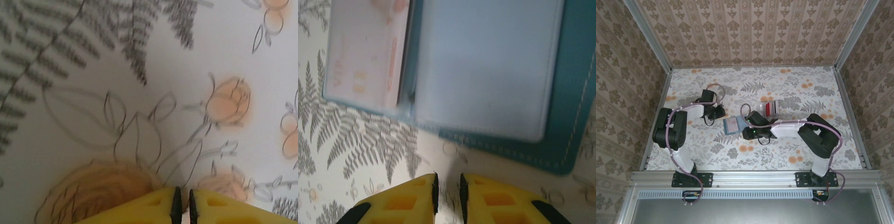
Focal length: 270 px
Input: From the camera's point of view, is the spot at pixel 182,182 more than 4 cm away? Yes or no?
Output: Yes.
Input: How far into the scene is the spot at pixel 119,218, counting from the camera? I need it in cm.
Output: About 7.2 cm.
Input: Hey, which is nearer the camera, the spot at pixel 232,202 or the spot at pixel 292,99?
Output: The spot at pixel 232,202.
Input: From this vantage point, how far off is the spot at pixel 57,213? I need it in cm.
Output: About 8.4 cm.
